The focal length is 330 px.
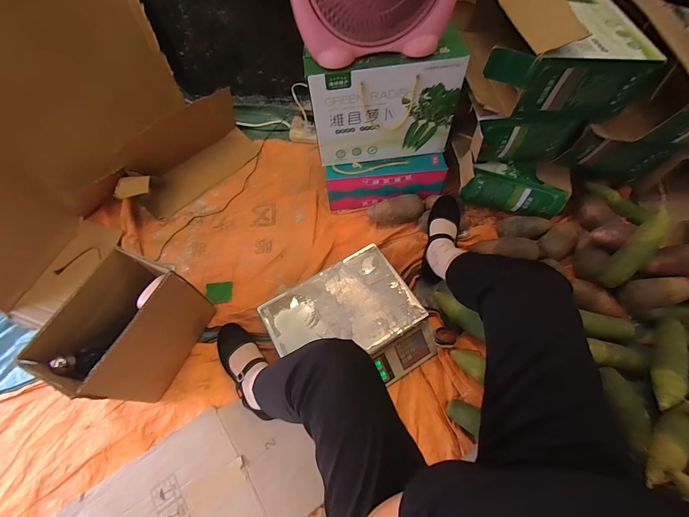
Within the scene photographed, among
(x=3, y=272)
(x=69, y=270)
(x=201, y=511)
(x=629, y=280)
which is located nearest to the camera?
(x=201, y=511)

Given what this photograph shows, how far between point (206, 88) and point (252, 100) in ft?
0.567

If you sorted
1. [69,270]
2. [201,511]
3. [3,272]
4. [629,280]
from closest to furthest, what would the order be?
[201,511] < [629,280] < [3,272] < [69,270]

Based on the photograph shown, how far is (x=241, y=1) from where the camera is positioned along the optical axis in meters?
0.943

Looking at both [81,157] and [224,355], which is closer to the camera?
[224,355]

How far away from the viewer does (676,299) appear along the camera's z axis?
76.3cm

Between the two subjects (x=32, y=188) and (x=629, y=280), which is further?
(x=32, y=188)

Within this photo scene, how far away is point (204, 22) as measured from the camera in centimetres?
99.8

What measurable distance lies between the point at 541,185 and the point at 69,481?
4.349 feet

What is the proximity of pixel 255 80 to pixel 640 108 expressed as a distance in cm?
111.1

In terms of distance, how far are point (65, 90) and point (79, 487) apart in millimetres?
971

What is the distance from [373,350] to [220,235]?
0.604m

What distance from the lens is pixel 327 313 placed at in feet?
2.521

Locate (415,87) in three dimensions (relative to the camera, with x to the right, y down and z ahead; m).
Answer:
(0.163, -0.390, 0.756)

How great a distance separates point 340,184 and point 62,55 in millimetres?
780

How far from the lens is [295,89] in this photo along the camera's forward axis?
1115 millimetres

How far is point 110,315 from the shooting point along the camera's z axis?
73.9 cm

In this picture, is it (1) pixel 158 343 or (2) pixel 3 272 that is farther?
(2) pixel 3 272

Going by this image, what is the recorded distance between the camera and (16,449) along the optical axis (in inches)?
30.68

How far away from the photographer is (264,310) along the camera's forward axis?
77.3 centimetres

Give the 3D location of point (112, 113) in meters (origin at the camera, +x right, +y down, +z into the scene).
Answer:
(-0.684, -0.426, 0.973)

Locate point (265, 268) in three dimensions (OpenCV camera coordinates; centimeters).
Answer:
(-22.9, 2.8, 95.4)

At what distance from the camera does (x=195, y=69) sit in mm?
1134
